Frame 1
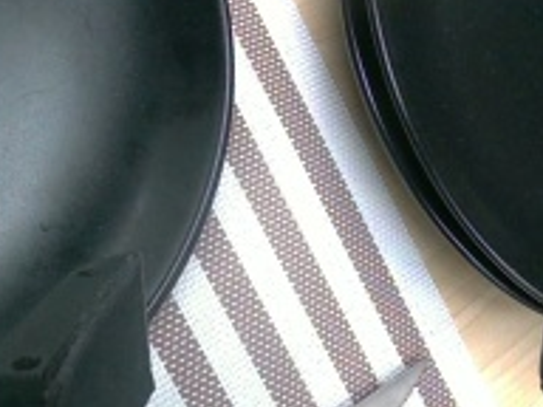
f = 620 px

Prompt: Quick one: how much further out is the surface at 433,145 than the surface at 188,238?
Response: 0.038 m

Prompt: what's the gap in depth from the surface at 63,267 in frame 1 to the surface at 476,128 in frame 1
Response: 0.064 m

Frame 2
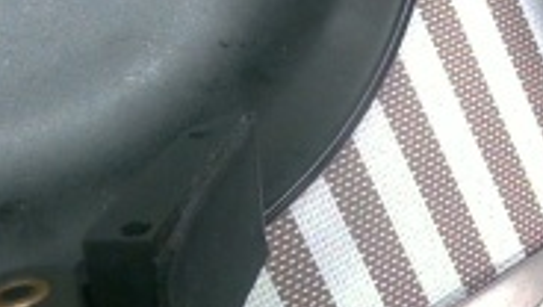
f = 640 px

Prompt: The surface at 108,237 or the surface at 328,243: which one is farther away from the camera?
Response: the surface at 328,243

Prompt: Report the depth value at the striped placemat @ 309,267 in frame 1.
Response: 0.190 m

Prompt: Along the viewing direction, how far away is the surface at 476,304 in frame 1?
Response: 0.215 m

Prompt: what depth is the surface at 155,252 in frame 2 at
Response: 0.068 m

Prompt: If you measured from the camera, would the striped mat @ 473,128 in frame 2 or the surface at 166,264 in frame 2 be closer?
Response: the surface at 166,264 in frame 2

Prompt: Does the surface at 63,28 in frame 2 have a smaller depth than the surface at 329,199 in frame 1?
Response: yes

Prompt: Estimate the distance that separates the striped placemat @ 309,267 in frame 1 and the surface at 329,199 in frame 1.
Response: 0.024 m

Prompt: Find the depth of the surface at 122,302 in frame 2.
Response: 0.070 m

